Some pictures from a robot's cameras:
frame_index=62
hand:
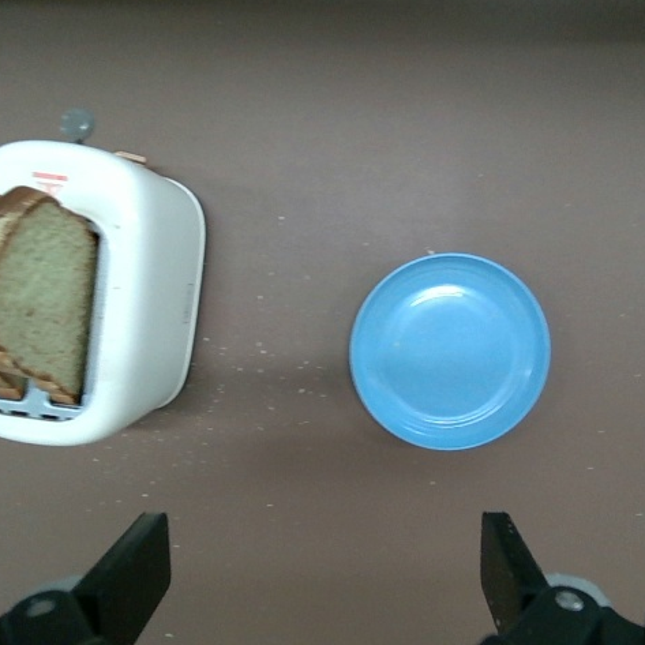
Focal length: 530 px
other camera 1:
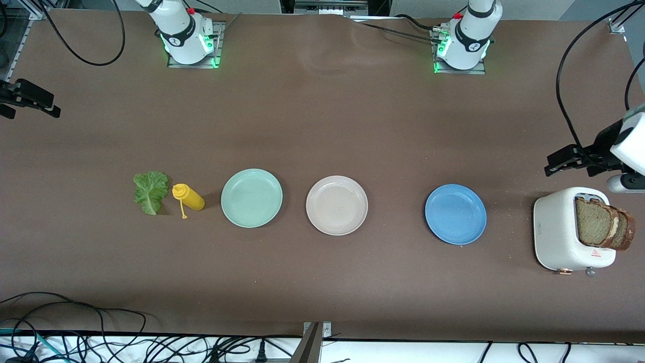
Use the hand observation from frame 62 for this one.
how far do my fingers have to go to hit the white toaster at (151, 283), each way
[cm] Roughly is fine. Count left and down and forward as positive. +15, -7, +24
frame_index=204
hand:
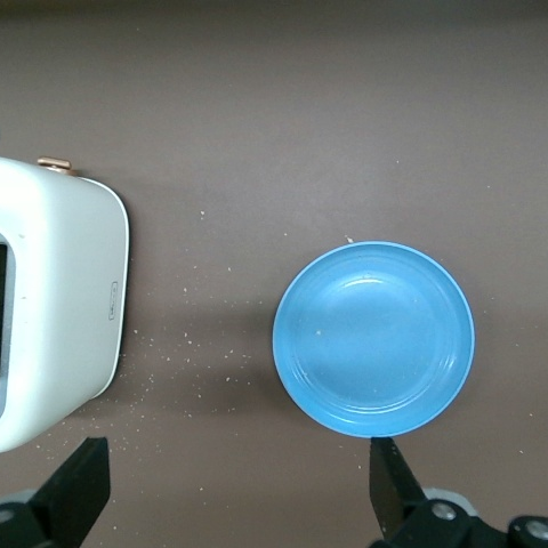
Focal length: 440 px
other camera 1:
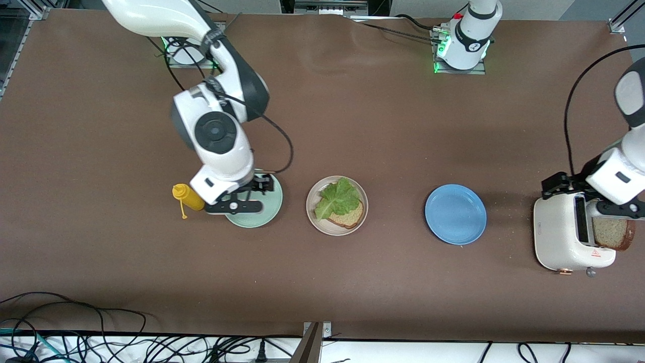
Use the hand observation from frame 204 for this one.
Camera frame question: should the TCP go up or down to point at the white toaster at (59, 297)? up
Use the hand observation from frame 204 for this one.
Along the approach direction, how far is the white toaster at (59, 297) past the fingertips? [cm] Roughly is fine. 17
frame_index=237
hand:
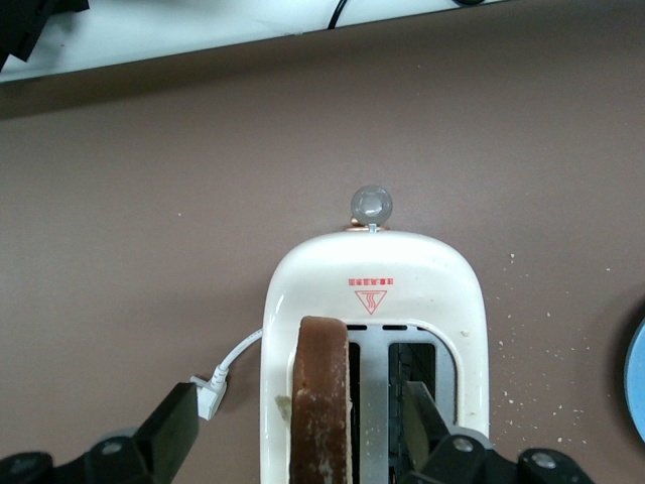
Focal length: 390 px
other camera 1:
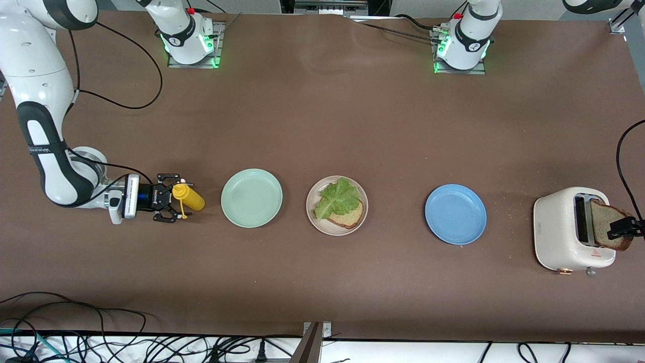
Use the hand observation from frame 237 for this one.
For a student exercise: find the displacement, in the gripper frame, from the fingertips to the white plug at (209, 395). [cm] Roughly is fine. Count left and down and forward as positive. +10, +9, +19
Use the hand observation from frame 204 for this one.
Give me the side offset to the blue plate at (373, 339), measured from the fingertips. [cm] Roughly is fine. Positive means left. -12
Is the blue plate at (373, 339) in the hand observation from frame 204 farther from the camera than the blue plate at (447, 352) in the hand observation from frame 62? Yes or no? No.
